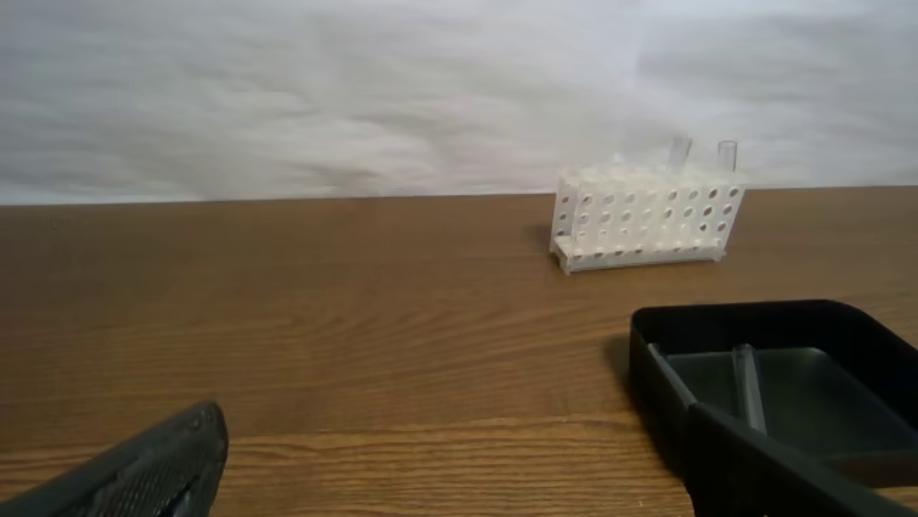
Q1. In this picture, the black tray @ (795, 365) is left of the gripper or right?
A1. right

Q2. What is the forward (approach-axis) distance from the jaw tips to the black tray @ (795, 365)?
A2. 9.0in

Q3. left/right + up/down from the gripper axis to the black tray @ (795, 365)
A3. right by 10.0in / down by 6.3in

